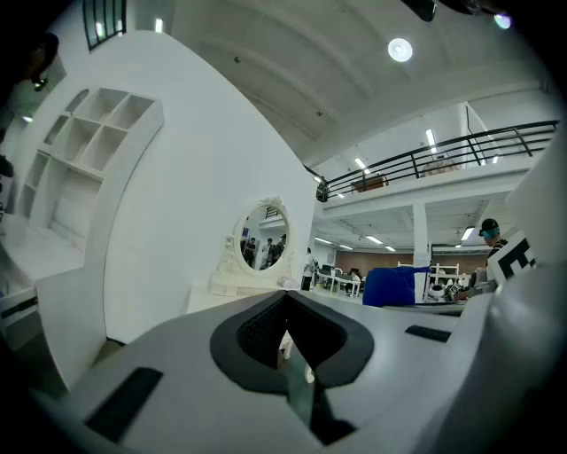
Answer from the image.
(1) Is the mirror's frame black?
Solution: No, it's white.
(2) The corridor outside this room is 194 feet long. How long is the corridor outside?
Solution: The corridor outside is 194 feet long.
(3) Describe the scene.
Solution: A wide-angle view shows a large, bright indoor space with white walls, a high ceiling and an upper level with a dark railing. An ornate oval mirror stands near a white partition, with white shelving on the left. On the right are tables, a blue object and a person in a dark cap.
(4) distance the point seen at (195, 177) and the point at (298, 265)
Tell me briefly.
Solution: Roughly 115 cm in a straight line.
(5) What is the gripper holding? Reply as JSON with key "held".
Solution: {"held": null}
